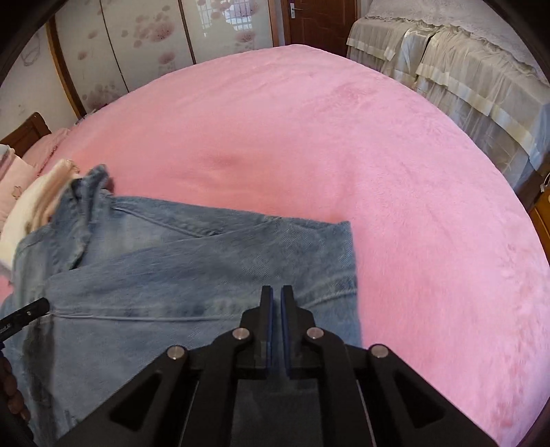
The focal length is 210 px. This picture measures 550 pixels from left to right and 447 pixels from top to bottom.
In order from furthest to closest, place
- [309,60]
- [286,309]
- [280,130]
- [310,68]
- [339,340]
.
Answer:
[309,60] → [310,68] → [280,130] → [286,309] → [339,340]

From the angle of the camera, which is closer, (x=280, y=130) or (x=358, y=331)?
(x=358, y=331)

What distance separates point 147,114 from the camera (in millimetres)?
393

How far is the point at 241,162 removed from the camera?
20.8 centimetres

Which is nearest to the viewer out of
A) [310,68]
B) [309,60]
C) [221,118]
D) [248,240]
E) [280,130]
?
[248,240]

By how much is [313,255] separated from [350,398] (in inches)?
3.70

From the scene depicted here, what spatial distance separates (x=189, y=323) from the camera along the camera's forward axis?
0.398ft

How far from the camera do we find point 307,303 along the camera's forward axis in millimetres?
116

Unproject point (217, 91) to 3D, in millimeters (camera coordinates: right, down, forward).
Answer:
(-132, -326, 377)

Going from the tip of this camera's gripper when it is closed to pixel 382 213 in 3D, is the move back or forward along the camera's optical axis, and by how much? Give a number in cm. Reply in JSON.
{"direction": "forward", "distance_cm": 2.5}

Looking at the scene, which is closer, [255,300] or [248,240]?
[255,300]

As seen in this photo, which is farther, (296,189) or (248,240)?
(296,189)

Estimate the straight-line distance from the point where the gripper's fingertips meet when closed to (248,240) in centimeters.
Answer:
4.3

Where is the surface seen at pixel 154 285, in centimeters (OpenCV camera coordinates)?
(-9.3, 3.8, 13.9)

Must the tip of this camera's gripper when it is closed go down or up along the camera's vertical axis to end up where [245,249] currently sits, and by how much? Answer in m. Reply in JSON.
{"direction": "up", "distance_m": 0.028}

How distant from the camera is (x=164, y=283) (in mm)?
139

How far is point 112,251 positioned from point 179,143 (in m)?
0.18

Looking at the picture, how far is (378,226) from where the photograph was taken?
0.15 metres

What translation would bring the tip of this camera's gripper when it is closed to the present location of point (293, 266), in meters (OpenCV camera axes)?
(0.010, -0.018, 0.002)

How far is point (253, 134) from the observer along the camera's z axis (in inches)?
9.31

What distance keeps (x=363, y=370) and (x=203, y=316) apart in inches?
3.95

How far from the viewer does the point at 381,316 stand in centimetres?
11.4

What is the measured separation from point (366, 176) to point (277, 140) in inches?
4.25

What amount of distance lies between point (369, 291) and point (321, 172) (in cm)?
11.5

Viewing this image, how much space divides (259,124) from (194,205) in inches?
5.94

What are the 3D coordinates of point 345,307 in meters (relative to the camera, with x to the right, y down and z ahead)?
(0.040, 0.040, 0.110)

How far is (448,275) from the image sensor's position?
118 millimetres
